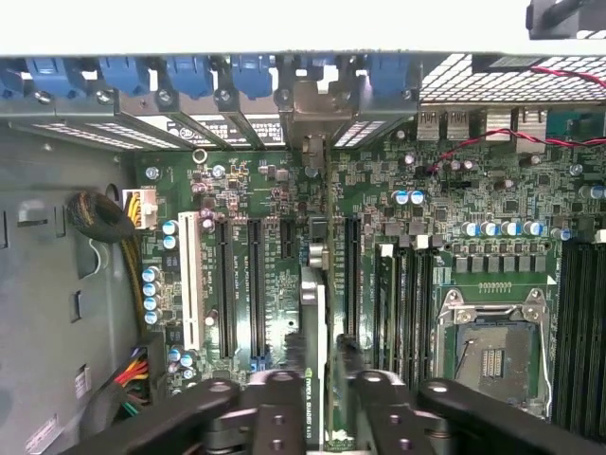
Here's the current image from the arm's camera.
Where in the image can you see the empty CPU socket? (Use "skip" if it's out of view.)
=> (493, 356)
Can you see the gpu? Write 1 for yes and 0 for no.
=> 1
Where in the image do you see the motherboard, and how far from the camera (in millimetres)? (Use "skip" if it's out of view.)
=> (265, 191), 235 mm
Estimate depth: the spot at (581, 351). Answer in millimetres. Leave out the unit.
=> 247
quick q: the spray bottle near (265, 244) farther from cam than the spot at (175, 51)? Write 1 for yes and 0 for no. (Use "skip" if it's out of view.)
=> skip
